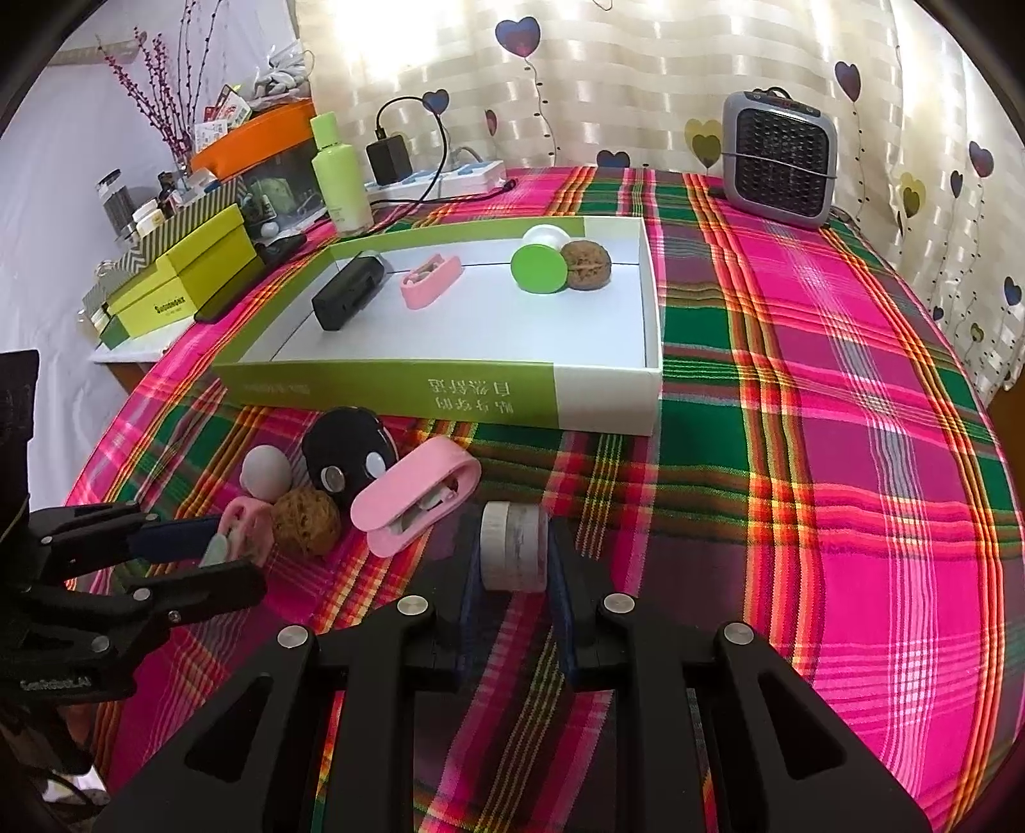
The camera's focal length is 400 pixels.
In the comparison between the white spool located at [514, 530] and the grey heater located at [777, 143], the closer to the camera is the white spool.
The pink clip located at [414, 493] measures 2.5 centimeters across.
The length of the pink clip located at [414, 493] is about 4.4 centimeters.
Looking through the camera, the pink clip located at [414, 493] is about 12.5 centimeters away.
